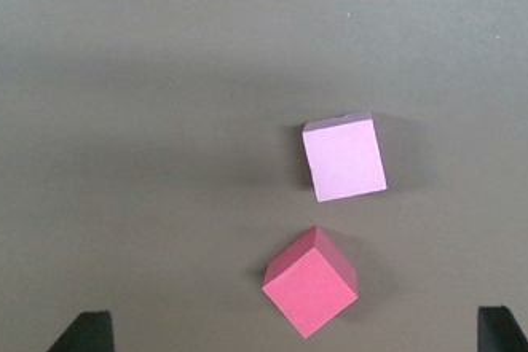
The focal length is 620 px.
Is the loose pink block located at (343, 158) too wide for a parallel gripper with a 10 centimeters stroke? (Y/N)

N

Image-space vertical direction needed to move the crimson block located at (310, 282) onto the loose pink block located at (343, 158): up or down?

up

